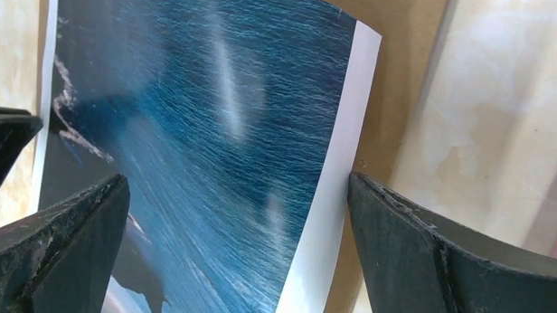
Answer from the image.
need to line the fingers up with the white strip at column 313, row 265, which way, left or right?
Answer:
Right
depth from camera for the white strip at column 313, row 265
Answer:
Approximately 0.170 m
